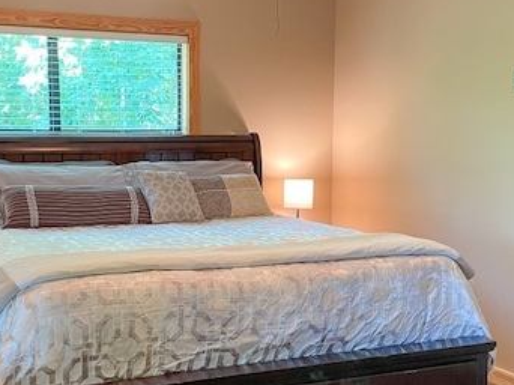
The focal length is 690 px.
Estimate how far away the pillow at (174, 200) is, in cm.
382.2
